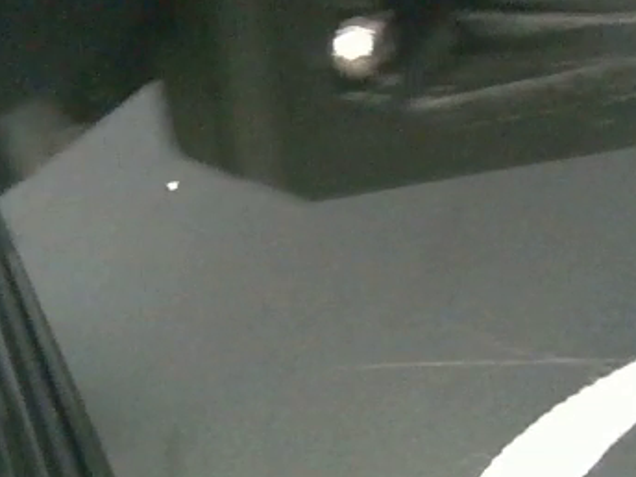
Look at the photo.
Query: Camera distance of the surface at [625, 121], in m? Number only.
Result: 0.066
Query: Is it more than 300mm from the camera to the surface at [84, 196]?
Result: yes
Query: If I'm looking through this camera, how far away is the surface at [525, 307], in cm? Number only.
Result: 21.4
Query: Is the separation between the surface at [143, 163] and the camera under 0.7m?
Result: yes
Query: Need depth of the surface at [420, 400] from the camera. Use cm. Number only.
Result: 22.8
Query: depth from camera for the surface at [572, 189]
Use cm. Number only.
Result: 22.0
